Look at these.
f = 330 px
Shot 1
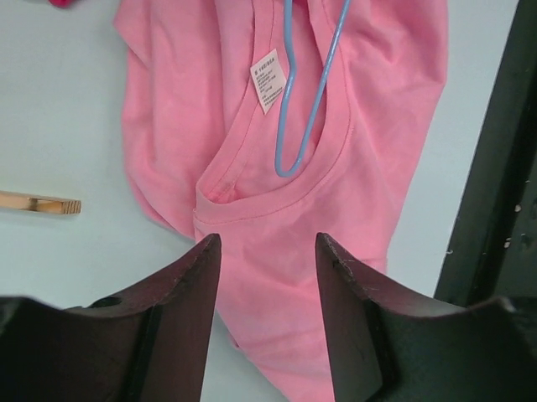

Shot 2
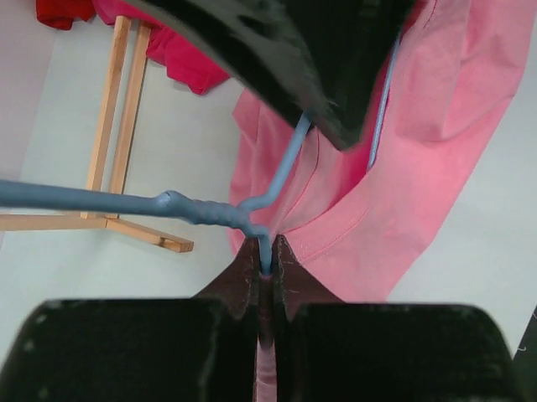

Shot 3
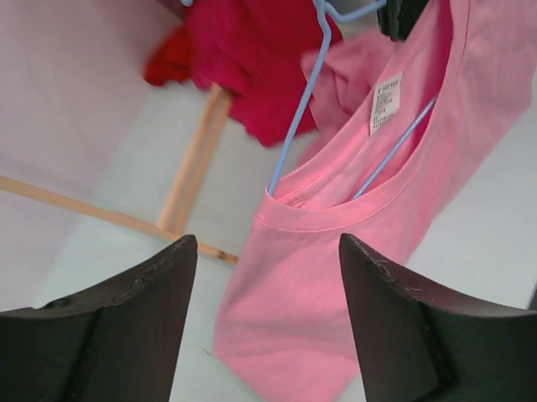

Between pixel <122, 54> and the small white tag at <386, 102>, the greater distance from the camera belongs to pixel <122, 54>.
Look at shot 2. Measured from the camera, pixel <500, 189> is 10.7 inches away.
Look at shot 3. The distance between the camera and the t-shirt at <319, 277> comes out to 10.6 inches.
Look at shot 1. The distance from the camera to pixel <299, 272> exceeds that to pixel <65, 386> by 8.2 inches.
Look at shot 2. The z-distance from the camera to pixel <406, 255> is 11.1 inches.
